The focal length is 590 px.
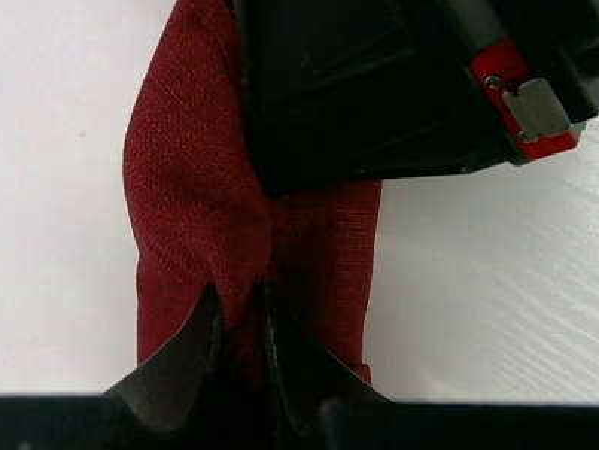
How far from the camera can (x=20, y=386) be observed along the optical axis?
23.7cm

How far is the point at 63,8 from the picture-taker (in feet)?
0.69

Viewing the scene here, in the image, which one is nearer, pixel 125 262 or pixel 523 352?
pixel 523 352

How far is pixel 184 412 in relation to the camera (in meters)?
0.07

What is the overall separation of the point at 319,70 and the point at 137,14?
4.22 inches

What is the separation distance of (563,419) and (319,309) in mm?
121

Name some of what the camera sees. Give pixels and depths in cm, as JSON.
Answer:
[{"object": "dark red napkin", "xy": [191, 203], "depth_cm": 13.7}]

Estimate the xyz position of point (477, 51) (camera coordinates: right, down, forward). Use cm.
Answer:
(2.6, -2.6, 8.9)

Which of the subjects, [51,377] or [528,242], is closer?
[528,242]

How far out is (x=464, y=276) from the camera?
0.17m

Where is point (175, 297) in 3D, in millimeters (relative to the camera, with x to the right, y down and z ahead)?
(-31, 18, 145)

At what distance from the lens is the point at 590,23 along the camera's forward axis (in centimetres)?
7.4

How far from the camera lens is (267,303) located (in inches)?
5.11

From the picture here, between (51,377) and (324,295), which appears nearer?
(324,295)

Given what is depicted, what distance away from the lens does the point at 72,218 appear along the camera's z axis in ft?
0.71

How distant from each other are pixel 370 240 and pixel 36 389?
0.16m

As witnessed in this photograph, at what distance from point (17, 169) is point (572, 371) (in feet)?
0.68

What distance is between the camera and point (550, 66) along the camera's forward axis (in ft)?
0.26
